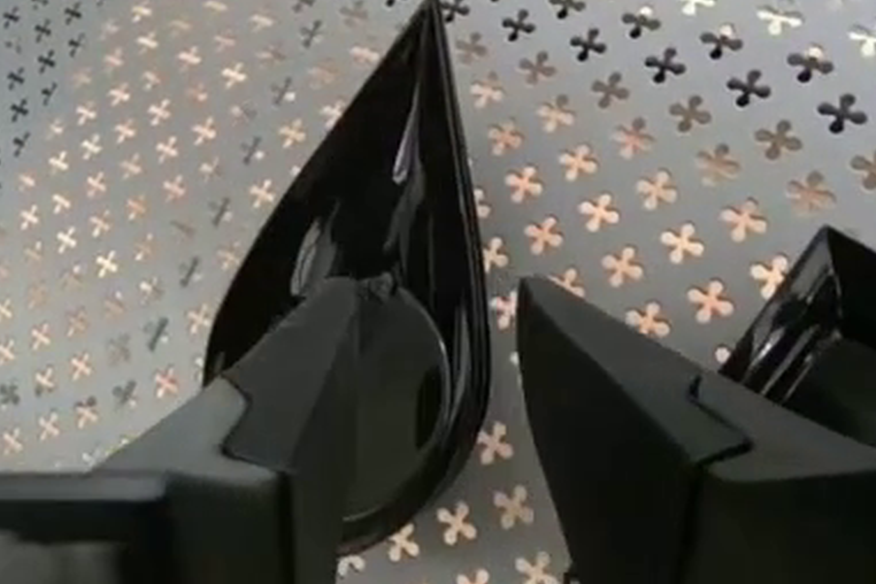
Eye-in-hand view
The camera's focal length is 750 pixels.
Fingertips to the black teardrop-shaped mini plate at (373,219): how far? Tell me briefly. Around 0.032 metres, I'd say.
